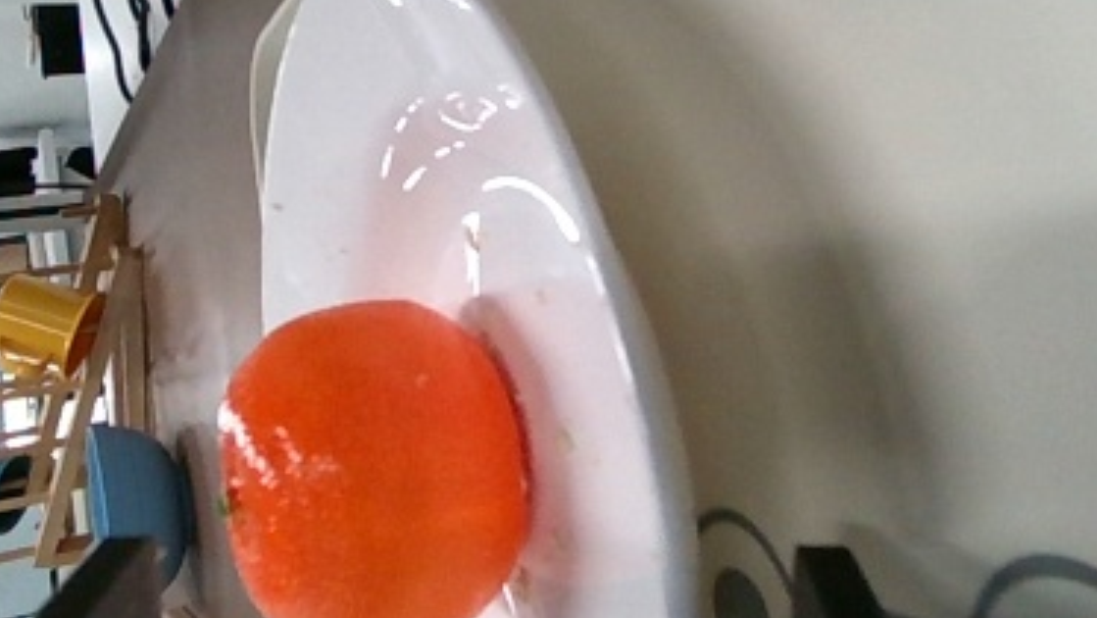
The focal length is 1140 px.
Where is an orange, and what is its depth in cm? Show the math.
Pixel: (374, 466)
Edges: (228, 490), (524, 466)
Size in the image = √((524 - 228)² + (490 - 466)²) = 297 px
True size ≈ 5.8 cm
Distance from the camera = focal length · true size / size in the image = 1140 · 5.8 / 297 = 22.3 cm
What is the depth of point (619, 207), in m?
0.207
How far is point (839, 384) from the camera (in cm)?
15.9
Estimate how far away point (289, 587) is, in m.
0.214
